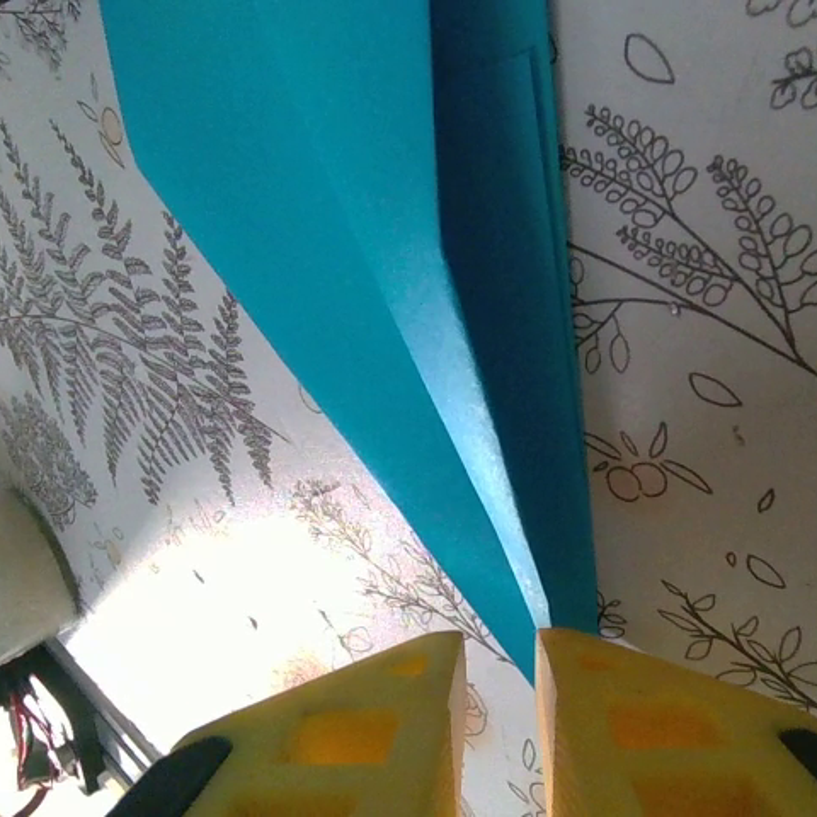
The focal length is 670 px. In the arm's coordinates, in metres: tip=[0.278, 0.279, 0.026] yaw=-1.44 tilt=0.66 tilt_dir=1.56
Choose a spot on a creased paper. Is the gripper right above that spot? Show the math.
Creased paper: at (337, 222)
Spot straight below the gripper: (536, 627)
Offset right in the image ~ -0.035 m
Offset up in the image ~ 0.057 m
Image right, in the arm's axes = (cos(yaw), sin(yaw)) = (cos(-1.44), sin(-1.44)) = (0.130, -0.991)
Image up, in the arm's axes = (-sin(yaw), cos(yaw)) = (0.991, 0.130)
Move = offset right * image right + offset up * image up = -0.035 * (0.130, -0.991) + 0.057 * (0.991, 0.130) = (0.052, 0.042) m
New position = tip + move = (0.278, 0.279) + (0.052, 0.042) = (0.330, 0.321) m
Length of the move = sqrt(0.052**2 + 0.042**2) = 0.067 m
Lined up (within 0.02 m)? 0.067 >= 0.02, so no
